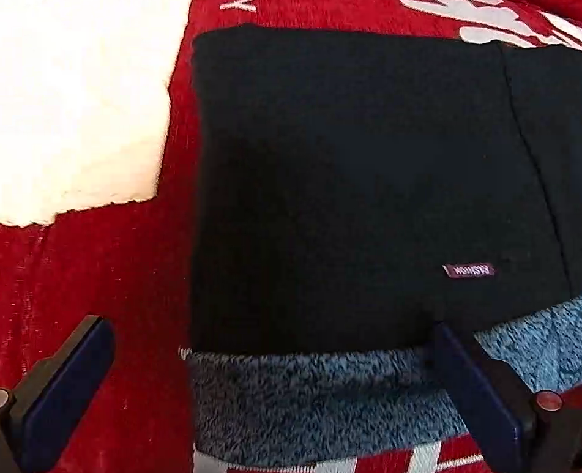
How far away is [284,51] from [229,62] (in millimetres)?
27

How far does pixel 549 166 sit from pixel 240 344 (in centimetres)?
15.5

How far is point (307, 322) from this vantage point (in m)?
0.11

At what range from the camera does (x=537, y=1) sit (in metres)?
0.35

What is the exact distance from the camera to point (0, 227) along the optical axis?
183 mm

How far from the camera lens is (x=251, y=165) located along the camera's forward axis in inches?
5.37

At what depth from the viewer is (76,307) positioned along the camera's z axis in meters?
0.17

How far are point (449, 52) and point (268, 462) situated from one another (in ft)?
0.64

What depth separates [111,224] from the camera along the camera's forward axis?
0.628ft

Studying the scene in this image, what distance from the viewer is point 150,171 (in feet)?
0.67

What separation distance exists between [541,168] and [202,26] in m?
0.27

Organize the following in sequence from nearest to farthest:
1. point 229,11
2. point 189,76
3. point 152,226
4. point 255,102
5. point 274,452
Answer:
point 274,452
point 255,102
point 152,226
point 189,76
point 229,11

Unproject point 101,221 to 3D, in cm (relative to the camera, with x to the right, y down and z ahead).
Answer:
(-10.6, -0.7, 19.2)

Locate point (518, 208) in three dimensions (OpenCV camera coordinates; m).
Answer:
(0.096, -0.010, 0.137)

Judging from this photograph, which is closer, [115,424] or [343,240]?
[343,240]

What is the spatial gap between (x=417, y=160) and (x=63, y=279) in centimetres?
18.7

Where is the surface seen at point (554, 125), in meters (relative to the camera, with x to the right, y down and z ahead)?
(0.137, -0.053, 0.153)

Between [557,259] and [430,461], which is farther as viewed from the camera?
[430,461]

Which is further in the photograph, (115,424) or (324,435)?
(115,424)

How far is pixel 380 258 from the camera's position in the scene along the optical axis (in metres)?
0.12

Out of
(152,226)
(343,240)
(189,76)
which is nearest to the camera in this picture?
(343,240)

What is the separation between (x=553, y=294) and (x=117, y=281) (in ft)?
0.67

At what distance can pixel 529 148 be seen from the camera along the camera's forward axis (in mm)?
148
